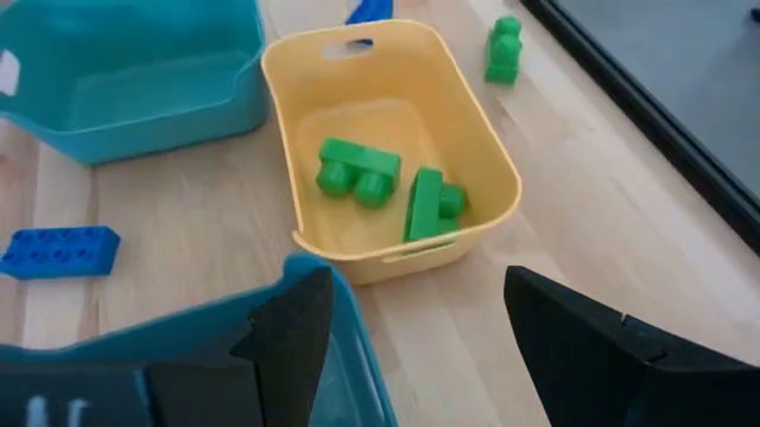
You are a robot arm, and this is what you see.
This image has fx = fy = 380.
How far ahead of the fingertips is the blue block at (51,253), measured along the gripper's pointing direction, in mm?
138

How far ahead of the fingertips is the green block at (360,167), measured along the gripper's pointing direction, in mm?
188

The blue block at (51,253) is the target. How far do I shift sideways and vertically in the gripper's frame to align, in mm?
left: 239, down: 61

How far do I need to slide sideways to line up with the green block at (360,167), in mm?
left: 28

